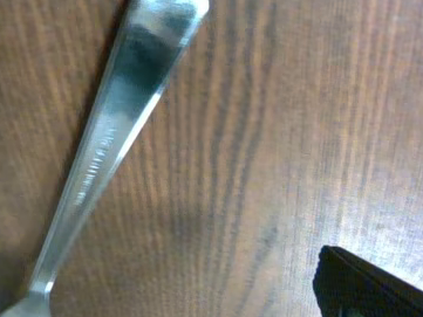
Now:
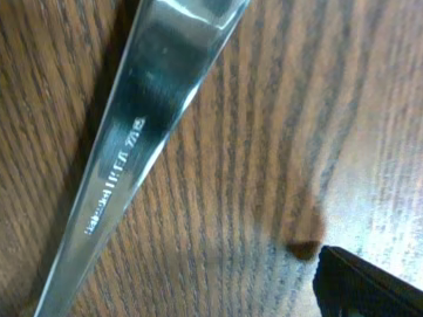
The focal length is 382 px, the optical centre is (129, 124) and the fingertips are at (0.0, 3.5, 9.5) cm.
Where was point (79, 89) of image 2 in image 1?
[74, 107]
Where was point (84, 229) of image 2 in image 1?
[75, 202]
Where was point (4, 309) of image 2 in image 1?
[15, 263]
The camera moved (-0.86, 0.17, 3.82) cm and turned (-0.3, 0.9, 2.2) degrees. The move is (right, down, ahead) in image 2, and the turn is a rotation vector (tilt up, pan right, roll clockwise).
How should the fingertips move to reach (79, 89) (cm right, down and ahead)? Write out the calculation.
Same point in image 1: (74, 107)
Lens distortion: small
Corrected for the turn = (74, 107) rotated by (0.3, -0.9, -2.2) degrees = (67, 107)
Shift in y = 107 - 89 = 18 px
Pixels from centre = 107 - 124 = -17 px
Depth = (focal length * move down - pixels from centre * move ahead) / shift = (382 * 0.17 - (-17) * 3.82) / 18 = (64.94 - (-64.94)) / 18 = 129.88 / 18 = 7.2 cm
Right of the camera = (x - centre x) * depth / focal length = (79 - 129) * 7.2 / 382 = -0.9 cm
Down from the camera = (y - centre y) * depth / focal length = (89 - 124) * 7.2 / 382 = -0.7 cm
From the fingertips = (right, down, depth) - fingertips = (-0.9, -0.7, 7.2) - (0.0, 3.5, 9.5) = (-0.9, -4.2, -2.3) cm
If I closed now, would that point be between the fingertips? no
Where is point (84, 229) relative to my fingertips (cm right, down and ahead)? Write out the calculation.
Same point in image 1: (75, 202)
Lens distortion: small
Corrected for the turn = (75, 202) rotated by (0.3, -0.9, -2.2) degrees = (72, 202)
Shift in y = 202 - 229 = -27 px
Pixels from centre = 202 - 124 = 78 px
Depth = (focal length * move down - pixels from centre * move ahead) / shift = (382 * 0.17 - 78 * 3.82) / (-27) = (64.94 - 297.96) / (-27) = -233.02 / (-27) = 8.6 cm
Right of the camera = (x - centre x) * depth / focal length = (84 - 129) * 8.6 / 382 = -1.0 cm
Down from the camera = (y - centre y) * depth / focal length = (229 - 124) * 8.6 / 382 = 2.4 cm
From the fingertips = (right, down, depth) - fingertips = (-1.0, 2.4, 8.6) - (0.0, 3.5, 9.5) = (-1.0, -1.1, -0.9) cm
If I closed now, would that point be between the fingertips? maybe
